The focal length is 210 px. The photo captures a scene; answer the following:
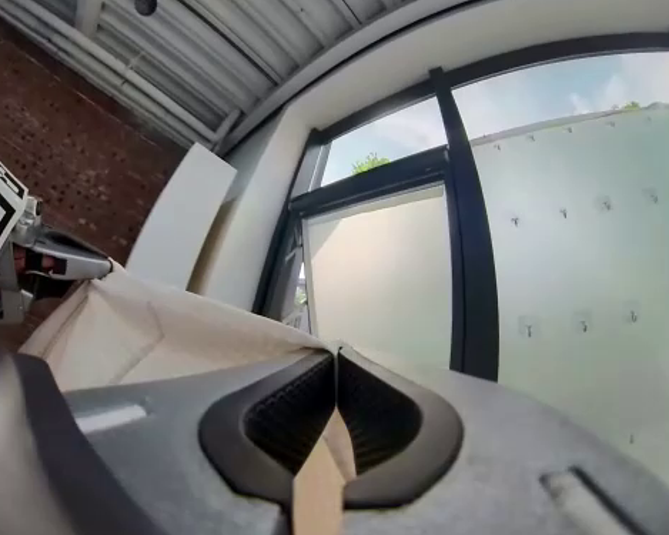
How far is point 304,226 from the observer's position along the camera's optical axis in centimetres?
121.5

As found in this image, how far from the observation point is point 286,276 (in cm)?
110.7

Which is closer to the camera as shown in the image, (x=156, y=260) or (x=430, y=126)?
(x=156, y=260)

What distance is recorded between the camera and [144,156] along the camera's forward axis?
1.39 m

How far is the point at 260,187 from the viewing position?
1.07m

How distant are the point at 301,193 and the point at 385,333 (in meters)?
0.94

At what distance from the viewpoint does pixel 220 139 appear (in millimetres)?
1593

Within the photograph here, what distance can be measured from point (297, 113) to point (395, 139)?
0.79 meters

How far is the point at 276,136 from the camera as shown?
1.16m

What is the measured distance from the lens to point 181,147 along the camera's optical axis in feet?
5.44

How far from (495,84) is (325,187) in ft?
3.42

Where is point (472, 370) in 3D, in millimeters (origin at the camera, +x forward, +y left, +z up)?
(424, -309, -239)

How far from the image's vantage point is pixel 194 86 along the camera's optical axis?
1401 millimetres

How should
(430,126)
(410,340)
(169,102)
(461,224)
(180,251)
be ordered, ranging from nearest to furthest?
(461,224)
(410,340)
(180,251)
(430,126)
(169,102)

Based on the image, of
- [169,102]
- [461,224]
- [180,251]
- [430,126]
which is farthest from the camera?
[169,102]

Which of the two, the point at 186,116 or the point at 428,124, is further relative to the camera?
the point at 186,116

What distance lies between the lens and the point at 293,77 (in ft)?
3.76

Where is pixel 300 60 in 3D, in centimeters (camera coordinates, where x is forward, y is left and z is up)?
(116.5, 26.1, 150.8)

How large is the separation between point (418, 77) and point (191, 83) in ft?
6.52

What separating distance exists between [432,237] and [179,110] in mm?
2111

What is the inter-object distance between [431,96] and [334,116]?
682 mm

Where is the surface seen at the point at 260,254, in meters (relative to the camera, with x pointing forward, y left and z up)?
(1.069, 0.377, 0.061)

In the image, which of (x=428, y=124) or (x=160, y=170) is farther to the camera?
(x=160, y=170)
